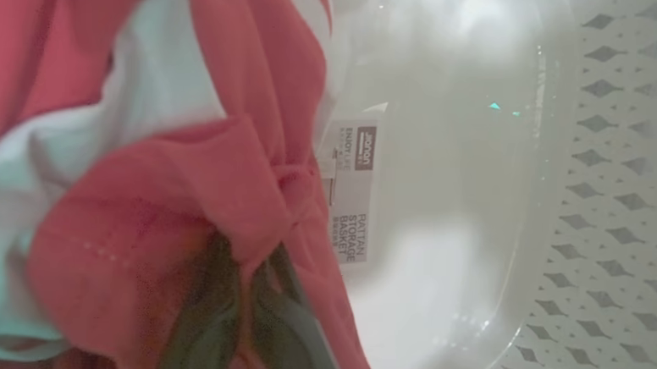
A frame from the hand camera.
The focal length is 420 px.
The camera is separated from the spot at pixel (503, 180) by 186 millimeters.
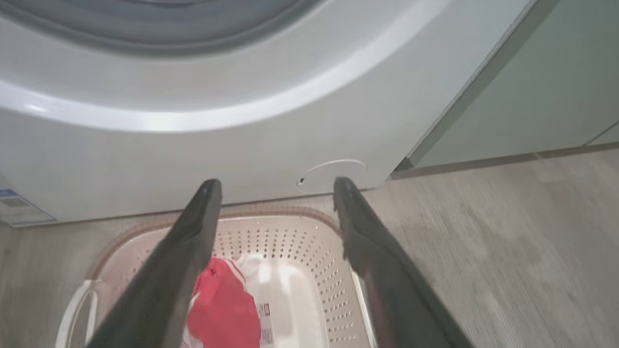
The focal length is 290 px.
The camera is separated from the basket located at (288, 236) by 409 millimeters.
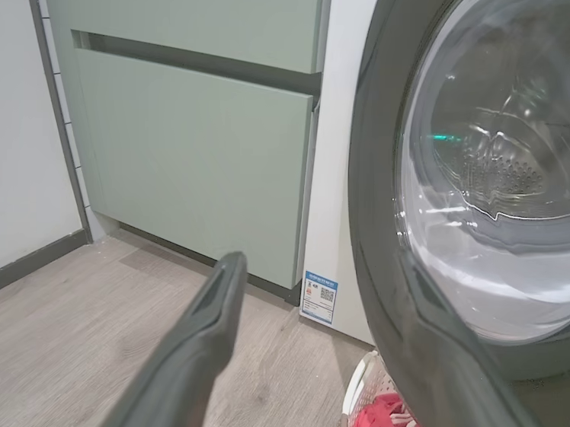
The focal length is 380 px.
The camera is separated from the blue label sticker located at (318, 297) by 736 millimeters.
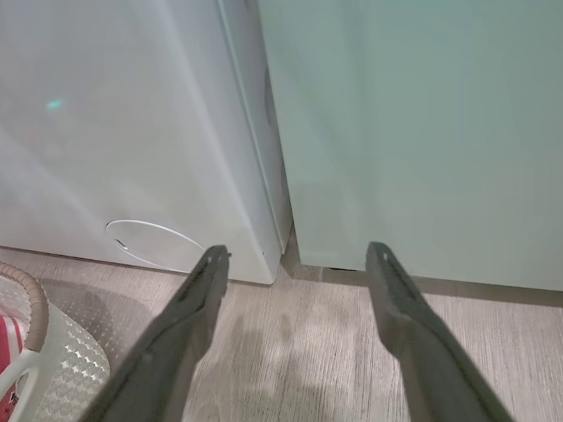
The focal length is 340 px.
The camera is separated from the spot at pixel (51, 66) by 177 millimeters.
